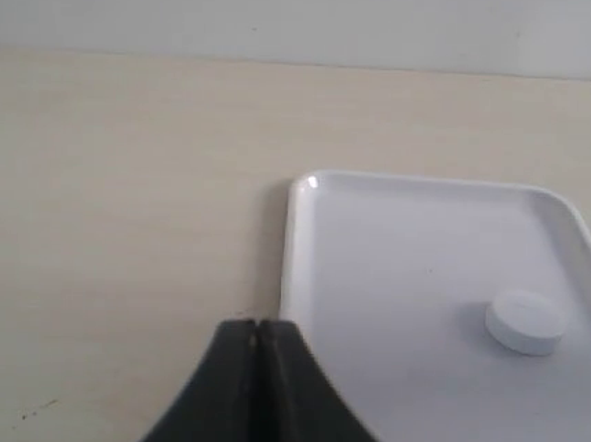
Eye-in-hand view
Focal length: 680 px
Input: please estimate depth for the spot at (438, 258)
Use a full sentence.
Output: The distance from the camera to the spot at (438, 258) is 43.5 cm.
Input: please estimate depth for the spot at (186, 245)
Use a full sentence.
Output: The distance from the camera to the spot at (186, 245) is 42.6 cm.
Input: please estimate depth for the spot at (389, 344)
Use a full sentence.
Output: The distance from the camera to the spot at (389, 344) is 37.2 cm.
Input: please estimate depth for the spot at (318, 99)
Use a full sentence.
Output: The distance from the camera to the spot at (318, 99) is 61.5 cm.
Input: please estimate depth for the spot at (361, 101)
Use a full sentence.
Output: The distance from the camera to the spot at (361, 101) is 61.9 cm.
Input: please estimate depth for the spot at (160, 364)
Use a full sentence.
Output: The distance from the camera to the spot at (160, 364) is 34.8 cm.
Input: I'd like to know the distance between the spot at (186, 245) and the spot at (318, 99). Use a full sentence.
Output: Going straight from the spot at (186, 245) to the spot at (318, 99) covers 24.4 cm.
